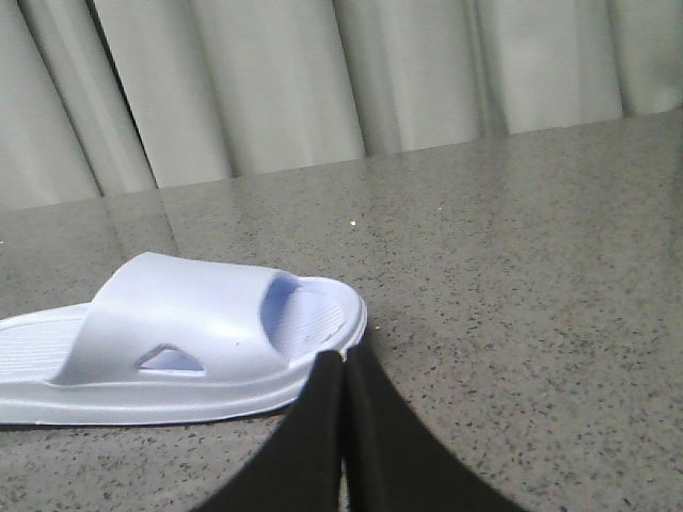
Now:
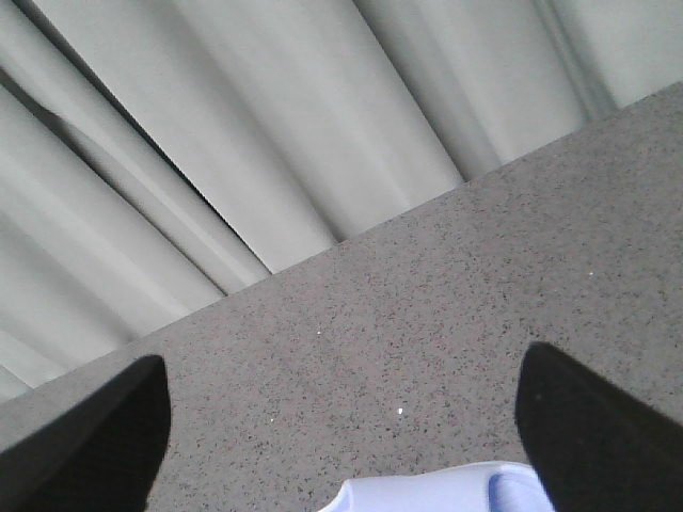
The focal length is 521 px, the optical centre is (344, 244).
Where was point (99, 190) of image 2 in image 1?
[20, 38]
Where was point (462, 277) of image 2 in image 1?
[333, 203]
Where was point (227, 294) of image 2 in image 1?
[104, 195]
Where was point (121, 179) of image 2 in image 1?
[46, 36]
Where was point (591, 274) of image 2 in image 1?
[440, 209]
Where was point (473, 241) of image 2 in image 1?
[354, 186]
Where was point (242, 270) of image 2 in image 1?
[131, 175]
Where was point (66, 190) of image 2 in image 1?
out of view
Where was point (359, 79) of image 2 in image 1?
[302, 20]
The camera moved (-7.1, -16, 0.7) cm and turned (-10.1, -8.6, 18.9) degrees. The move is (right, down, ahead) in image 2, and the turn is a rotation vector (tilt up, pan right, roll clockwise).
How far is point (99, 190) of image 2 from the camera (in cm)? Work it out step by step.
In image 1: (20, 38)
Lens distortion: small
With the camera's turn undone = (20, 38) rotated by (10.1, 8.6, -18.9) degrees = (41, 54)
Shift in y = 54 − 190 = -136 px
Pixels from centre = 54 − 244 = -190 px
Depth = (focal length × move down − pixels from centre × move ahead) ÷ shift = (521 × (-16) − (-190) × 0.7) ÷ (-136) = (-8336 − (-133)) ÷ (-136) = -8203 ÷ (-136) = 60.3 cm
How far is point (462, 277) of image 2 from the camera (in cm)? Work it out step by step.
In image 1: (333, 203)
Lens distortion: small
With the camera's turn undone = (333, 203) rotated by (10.1, 8.6, -18.9) degrees = (382, 102)
Shift in y = 102 − 277 = -175 px
Pixels from centre = 102 − 244 = -142 px
Depth = (focal length × move down − pixels from centre × move ahead) ÷ shift = (521 × (-16) − (-142) × 0.7) ÷ (-175) = (-8336 − (-99.4)) ÷ (-175) = -8236.6 ÷ (-175) = 47.1 cm
